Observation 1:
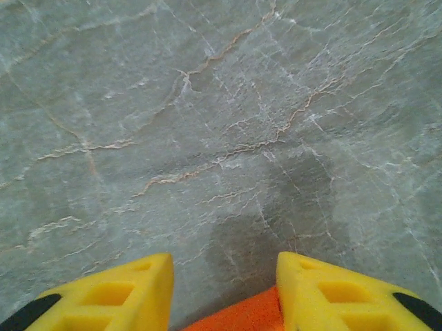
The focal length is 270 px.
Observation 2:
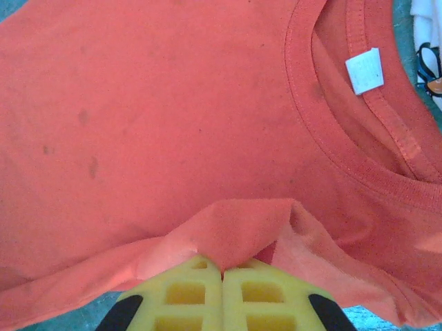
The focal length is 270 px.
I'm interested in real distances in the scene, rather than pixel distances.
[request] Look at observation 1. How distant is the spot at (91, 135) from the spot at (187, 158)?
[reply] It comes to 6.0 centimeters.
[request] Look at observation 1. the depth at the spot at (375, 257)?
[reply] Somewhere near 11.1 centimeters.
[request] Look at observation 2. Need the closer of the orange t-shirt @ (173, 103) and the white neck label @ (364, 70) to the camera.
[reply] The closer one is the white neck label.
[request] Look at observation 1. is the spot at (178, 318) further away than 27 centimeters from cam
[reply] nope
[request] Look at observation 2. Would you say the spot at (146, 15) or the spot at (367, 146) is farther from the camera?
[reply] The spot at (146, 15) is farther.
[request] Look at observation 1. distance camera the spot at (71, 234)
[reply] It's 15.1 centimeters away.
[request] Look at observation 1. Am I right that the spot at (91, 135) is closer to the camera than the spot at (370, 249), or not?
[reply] nope
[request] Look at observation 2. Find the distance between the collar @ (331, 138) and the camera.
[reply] It's roughly 20.0 centimeters from the lens.
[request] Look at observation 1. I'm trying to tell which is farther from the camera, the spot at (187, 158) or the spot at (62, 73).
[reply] It would be the spot at (62, 73).
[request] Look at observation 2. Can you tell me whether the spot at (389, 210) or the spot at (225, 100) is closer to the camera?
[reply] The nearer one is the spot at (389, 210).
